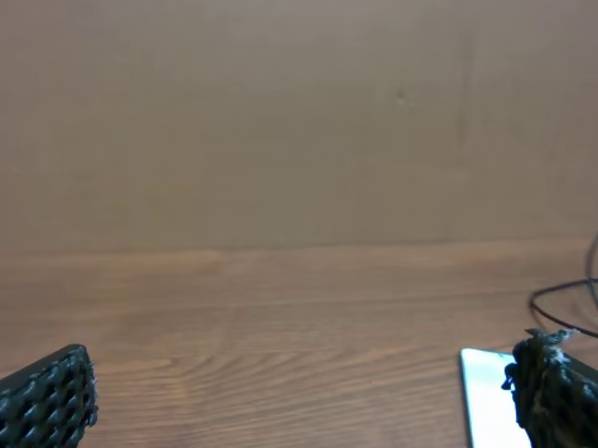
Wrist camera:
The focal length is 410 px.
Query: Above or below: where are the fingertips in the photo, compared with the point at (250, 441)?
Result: Above
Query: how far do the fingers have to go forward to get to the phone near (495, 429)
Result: 14.3 cm
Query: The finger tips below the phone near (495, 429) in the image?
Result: No
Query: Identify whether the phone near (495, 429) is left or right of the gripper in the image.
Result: Right
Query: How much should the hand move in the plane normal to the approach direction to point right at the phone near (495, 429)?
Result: Right: 15.9 cm / down: 21.4 cm
